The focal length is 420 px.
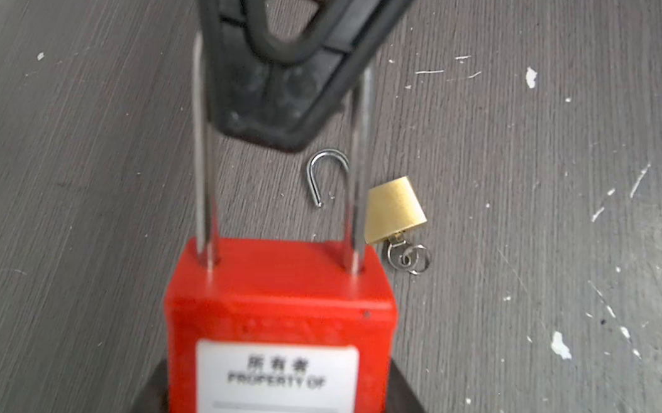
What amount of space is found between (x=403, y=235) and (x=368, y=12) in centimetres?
19.9

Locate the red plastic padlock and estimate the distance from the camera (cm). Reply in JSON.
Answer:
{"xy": [278, 370], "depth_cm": 7.6}

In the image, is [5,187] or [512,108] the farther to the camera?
[5,187]

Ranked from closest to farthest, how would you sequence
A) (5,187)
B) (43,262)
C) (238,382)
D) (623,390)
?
(238,382) → (623,390) → (43,262) → (5,187)

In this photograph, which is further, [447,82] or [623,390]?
[447,82]

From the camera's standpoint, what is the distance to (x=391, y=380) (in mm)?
90

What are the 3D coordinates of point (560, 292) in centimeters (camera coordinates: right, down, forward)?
(11.1, 3.7, 23.6)

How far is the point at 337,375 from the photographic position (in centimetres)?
7.7

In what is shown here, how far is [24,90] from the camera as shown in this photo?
0.33 metres

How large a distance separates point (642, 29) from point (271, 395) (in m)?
0.29

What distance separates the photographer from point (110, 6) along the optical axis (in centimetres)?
33.8

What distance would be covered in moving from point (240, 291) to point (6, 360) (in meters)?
0.29

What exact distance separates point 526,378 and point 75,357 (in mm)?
255

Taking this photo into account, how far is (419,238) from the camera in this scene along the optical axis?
251 millimetres

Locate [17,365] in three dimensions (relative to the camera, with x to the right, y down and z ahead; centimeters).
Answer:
(-20.6, 9.7, 26.6)

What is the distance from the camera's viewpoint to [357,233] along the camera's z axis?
81mm

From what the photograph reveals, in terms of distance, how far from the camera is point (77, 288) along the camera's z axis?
0.897 feet

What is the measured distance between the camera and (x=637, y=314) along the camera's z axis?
0.23 meters
